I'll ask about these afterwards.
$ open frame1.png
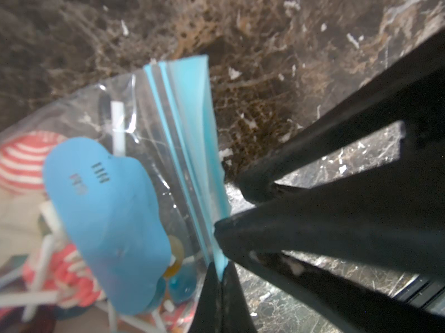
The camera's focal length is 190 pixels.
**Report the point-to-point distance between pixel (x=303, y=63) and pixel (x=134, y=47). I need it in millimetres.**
77 mm

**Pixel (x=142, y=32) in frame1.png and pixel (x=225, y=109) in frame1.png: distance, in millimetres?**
41 mm

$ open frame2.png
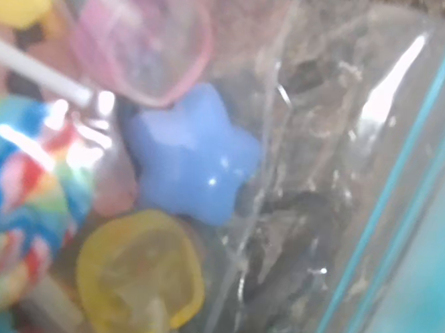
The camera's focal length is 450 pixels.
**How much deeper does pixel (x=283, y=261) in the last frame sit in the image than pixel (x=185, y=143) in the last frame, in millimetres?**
20 mm

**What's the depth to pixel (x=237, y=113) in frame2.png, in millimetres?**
91 mm

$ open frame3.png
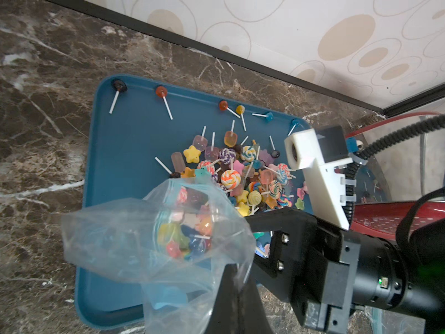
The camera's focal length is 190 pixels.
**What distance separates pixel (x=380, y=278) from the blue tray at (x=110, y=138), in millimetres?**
298 mm

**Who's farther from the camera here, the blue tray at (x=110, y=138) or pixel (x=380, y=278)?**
the blue tray at (x=110, y=138)

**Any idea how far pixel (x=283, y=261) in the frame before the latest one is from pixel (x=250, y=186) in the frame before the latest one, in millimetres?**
20 mm

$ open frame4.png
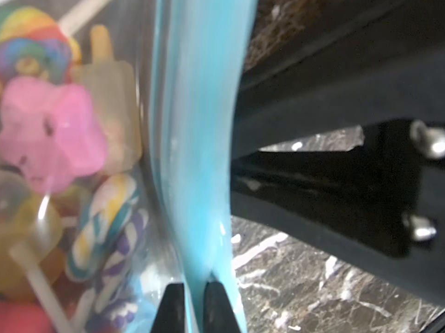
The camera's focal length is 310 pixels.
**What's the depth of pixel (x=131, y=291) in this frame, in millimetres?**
94 mm

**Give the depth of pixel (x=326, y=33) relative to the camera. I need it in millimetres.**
70 mm

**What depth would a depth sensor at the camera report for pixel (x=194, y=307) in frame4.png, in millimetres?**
95 mm

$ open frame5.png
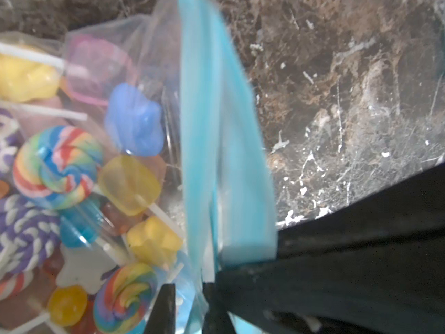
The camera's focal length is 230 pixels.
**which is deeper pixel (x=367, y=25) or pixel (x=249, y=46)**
pixel (x=367, y=25)

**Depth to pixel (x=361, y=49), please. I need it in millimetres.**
169 mm

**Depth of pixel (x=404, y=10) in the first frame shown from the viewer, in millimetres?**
105 mm

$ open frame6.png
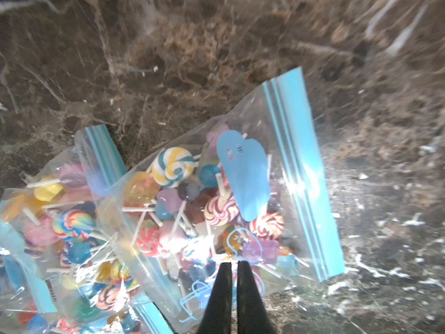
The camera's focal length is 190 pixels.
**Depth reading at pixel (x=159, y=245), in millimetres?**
131 mm

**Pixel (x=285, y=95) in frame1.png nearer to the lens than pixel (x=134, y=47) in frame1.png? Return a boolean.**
false

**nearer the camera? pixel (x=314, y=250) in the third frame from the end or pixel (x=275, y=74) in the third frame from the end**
pixel (x=275, y=74) in the third frame from the end

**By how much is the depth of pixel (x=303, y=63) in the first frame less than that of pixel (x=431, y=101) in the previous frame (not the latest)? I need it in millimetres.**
129 mm

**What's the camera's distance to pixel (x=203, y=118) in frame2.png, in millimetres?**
85 mm

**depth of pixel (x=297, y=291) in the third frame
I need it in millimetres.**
138 mm

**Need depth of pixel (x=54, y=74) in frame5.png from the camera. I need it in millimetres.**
73 mm

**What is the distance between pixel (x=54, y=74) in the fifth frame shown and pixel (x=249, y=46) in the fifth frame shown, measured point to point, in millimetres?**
94 mm

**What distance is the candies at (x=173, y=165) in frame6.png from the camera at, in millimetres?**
116 mm

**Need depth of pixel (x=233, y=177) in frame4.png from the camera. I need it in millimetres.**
89 mm

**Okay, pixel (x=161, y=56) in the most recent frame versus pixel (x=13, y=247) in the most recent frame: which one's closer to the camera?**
pixel (x=161, y=56) in the most recent frame

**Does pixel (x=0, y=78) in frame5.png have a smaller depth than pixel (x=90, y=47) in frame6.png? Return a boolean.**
true

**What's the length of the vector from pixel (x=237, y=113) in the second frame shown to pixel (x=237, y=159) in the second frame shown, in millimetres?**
9 mm

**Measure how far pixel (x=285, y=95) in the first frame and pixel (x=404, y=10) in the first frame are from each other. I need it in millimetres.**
86 mm

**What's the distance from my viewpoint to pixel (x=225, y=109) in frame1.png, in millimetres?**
85 mm

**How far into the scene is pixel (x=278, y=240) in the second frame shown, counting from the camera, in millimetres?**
101 mm

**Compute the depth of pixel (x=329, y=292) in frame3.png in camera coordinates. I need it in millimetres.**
119 mm

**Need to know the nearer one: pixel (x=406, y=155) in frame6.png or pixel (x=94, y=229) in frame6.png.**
pixel (x=406, y=155) in frame6.png

